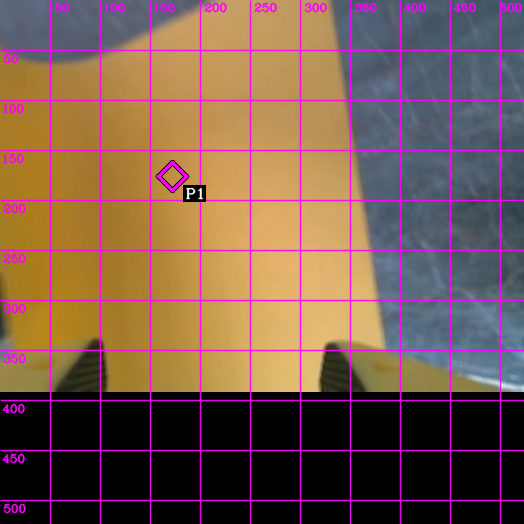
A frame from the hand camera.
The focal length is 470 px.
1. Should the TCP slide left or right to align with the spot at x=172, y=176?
Left.
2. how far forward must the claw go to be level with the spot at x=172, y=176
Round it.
Approximately 9 cm.
